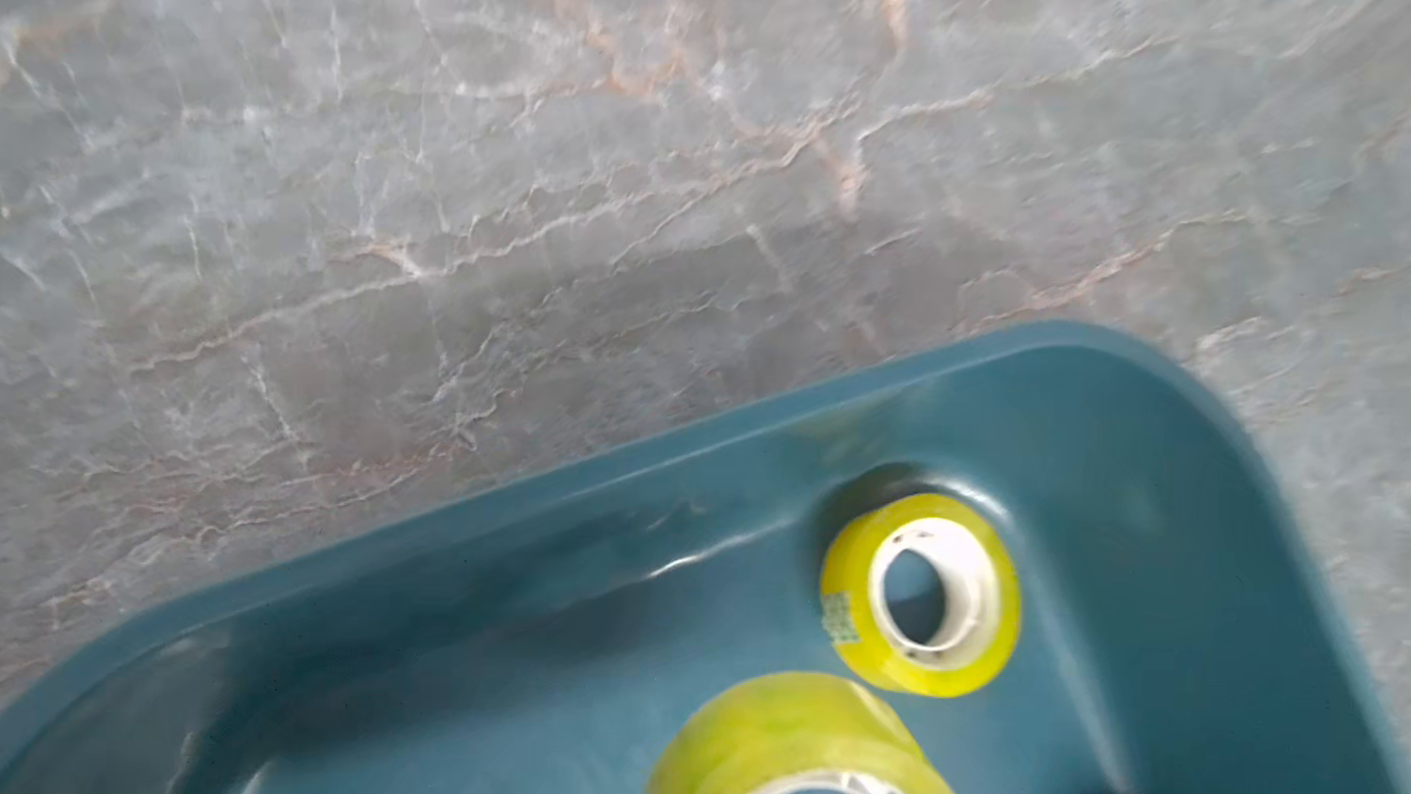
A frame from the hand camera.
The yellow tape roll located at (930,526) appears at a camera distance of 17 centimeters.
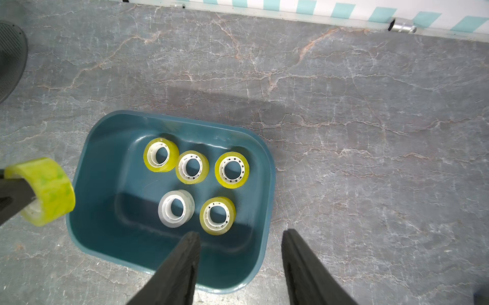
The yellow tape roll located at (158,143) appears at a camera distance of 26 centimeters.
